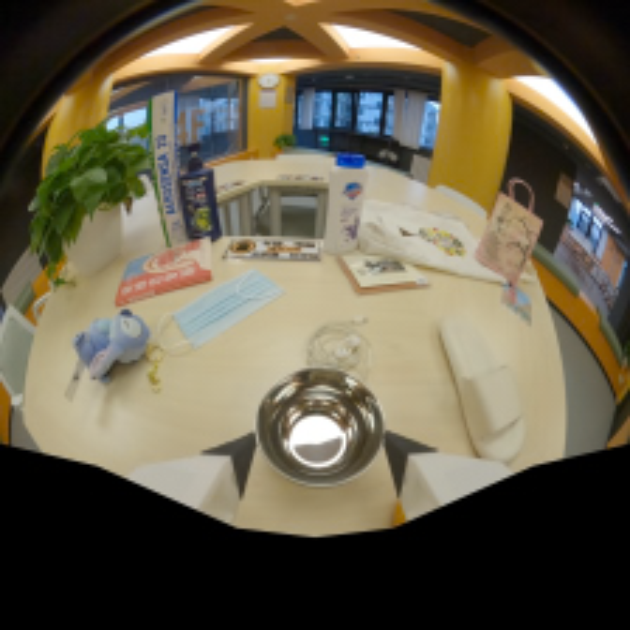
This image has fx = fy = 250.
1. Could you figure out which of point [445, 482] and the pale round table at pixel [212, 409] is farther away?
The pale round table at pixel [212, 409]
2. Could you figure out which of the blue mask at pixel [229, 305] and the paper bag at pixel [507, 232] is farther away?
The paper bag
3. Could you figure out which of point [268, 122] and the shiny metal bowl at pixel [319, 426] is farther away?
Point [268, 122]
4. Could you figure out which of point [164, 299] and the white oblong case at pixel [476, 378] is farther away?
Point [164, 299]
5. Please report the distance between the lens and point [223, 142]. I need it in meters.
3.209 m
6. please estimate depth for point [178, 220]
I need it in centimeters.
46.0 cm
